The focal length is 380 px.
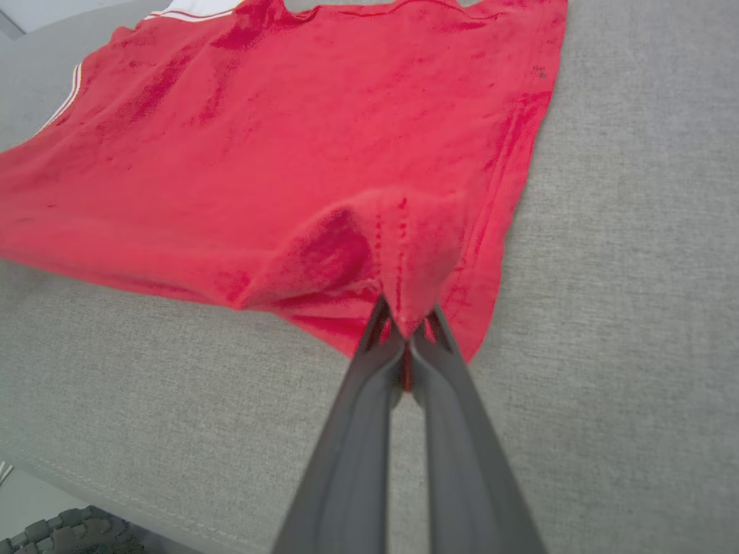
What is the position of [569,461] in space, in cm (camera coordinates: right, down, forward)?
(8.3, 7.7, 14.9)

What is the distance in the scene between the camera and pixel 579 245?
0.17 meters

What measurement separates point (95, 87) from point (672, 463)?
1.611 ft

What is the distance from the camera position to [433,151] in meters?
0.21

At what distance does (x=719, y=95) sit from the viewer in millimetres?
184

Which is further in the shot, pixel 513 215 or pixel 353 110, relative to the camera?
pixel 353 110

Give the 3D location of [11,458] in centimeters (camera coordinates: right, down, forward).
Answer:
(-21.9, 11.2, 23.6)

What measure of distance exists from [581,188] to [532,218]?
30 millimetres

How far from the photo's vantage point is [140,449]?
214 millimetres

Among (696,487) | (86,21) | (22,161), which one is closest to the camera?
(696,487)

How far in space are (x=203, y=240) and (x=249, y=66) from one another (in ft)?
0.53

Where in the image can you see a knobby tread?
[65,532]

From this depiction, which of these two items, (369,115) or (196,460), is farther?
(369,115)

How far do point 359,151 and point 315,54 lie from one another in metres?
0.11

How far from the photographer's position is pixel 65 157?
296 millimetres

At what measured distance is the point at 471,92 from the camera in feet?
0.75

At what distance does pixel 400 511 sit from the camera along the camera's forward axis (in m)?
0.16

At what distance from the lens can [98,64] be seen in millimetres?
358
